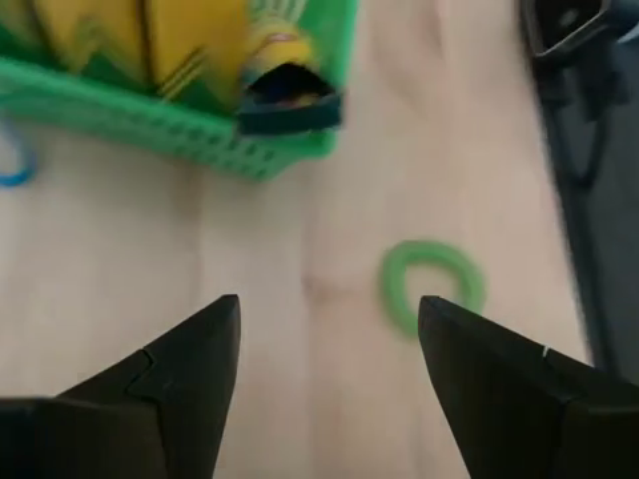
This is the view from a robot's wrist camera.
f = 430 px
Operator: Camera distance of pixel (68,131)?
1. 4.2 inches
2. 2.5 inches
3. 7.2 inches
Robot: 3. 7.2 inches
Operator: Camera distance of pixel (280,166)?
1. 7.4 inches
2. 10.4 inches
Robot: 1. 7.4 inches
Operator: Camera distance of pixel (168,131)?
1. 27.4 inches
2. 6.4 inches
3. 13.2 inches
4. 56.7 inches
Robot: 2. 6.4 inches
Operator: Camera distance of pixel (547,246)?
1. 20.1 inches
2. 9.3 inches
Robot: 2. 9.3 inches
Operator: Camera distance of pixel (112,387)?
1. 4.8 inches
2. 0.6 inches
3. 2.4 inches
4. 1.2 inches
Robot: 3. 2.4 inches
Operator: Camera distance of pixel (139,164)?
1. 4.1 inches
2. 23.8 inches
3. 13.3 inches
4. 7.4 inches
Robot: 4. 7.4 inches
